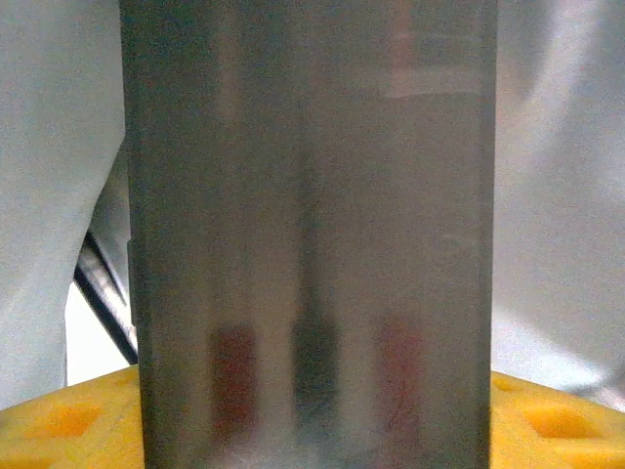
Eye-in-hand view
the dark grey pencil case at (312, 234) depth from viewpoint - 6.6 cm.
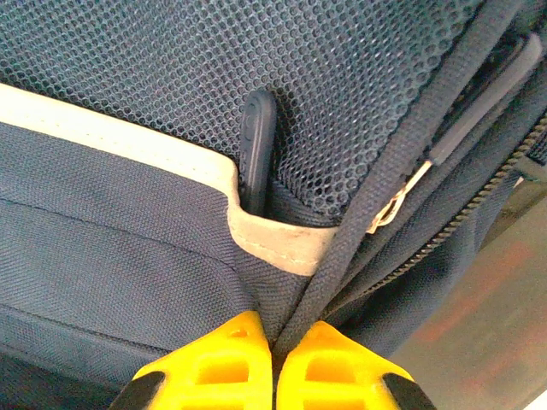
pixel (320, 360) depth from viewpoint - 7.1 cm.
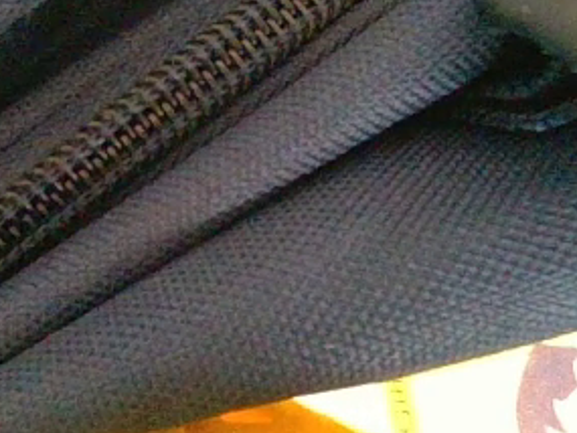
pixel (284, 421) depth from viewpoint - 7.8 cm.
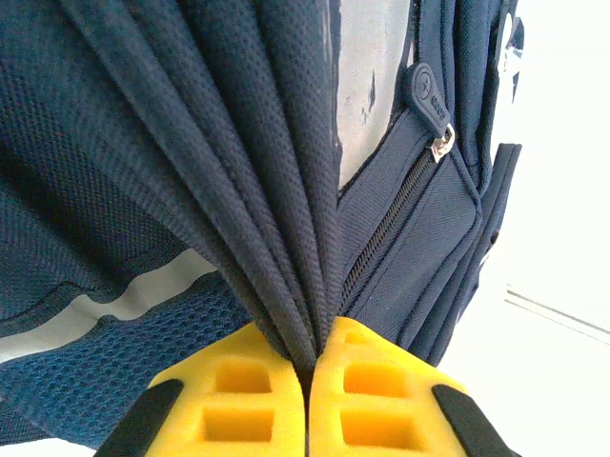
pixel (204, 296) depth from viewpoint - 10.9 cm.
